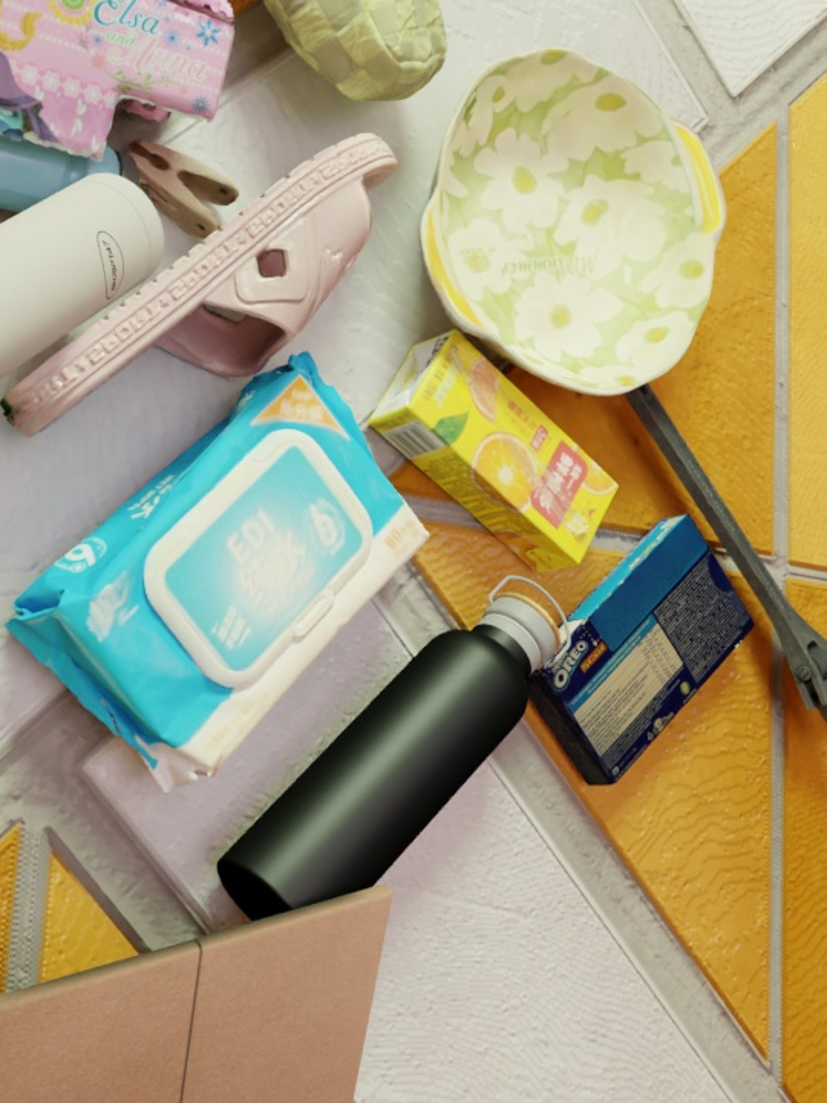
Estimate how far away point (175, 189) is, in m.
0.680
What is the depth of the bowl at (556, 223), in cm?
77.5
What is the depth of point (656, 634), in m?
0.781
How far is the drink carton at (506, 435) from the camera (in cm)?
75.3
